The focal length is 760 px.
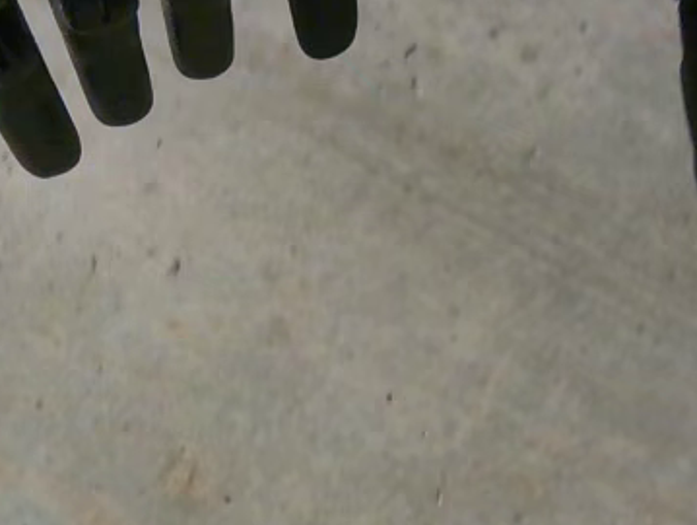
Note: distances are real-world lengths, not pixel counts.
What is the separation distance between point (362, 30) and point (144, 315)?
0.818 feet

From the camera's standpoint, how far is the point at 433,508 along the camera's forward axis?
463 millimetres

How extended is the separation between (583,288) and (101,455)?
1.096ft

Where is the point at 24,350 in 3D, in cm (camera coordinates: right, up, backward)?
(-22.5, -6.1, -52.4)

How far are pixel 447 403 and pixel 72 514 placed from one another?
0.849 ft

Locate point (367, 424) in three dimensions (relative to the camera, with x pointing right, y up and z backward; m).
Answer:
(0.012, -0.104, -0.481)

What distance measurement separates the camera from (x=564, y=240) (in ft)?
1.624

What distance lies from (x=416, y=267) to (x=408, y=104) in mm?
114

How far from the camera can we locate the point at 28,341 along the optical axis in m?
0.525

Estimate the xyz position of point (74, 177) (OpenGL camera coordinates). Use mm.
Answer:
(-195, 60, -552)

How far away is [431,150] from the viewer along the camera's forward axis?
20.55 inches

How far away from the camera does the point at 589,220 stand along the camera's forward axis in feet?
1.628

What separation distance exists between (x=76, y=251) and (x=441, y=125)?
0.876 feet

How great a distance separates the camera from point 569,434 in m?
0.463

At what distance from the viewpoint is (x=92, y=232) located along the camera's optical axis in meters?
0.539

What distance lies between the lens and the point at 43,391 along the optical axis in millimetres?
515

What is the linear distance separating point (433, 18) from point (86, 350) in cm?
33.1

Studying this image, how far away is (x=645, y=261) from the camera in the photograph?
1.591 ft
